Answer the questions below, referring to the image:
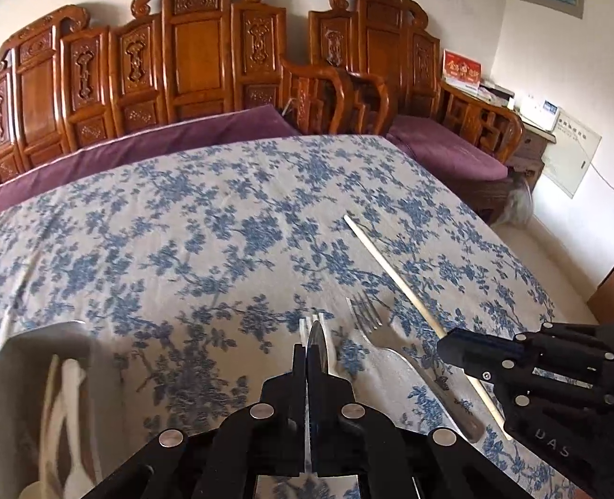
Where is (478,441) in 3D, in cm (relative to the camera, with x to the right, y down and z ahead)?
(14.8, 15.8, 17.5)

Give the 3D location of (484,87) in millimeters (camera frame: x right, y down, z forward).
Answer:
(1010, -971, 1261)

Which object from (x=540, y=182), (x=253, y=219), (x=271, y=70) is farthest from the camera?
(x=540, y=182)

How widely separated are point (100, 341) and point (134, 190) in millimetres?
274

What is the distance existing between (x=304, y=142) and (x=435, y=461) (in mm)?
575

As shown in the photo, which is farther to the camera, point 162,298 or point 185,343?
point 162,298

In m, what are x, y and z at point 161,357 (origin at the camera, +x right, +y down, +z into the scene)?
(-0.126, 0.090, 0.215)

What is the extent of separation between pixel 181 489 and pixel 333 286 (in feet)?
0.825

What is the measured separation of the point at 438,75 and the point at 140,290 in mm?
1603

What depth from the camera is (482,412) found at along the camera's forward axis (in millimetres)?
195

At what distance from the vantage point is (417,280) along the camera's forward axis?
0.309 m

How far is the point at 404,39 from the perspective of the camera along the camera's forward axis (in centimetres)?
107.6

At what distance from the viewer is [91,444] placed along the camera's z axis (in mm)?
145

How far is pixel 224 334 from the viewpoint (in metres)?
0.239

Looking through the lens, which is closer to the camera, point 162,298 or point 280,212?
point 162,298

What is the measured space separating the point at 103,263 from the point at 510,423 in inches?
15.41

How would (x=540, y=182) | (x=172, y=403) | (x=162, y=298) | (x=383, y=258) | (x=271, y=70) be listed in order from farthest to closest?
(x=540, y=182) > (x=271, y=70) > (x=383, y=258) > (x=162, y=298) > (x=172, y=403)

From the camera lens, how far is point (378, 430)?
0.066 metres

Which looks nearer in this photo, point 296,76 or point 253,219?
point 253,219

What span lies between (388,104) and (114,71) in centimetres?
99.6

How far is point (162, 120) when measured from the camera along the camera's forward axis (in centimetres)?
95.9

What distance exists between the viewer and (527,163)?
1.167 metres

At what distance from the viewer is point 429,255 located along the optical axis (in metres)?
0.340
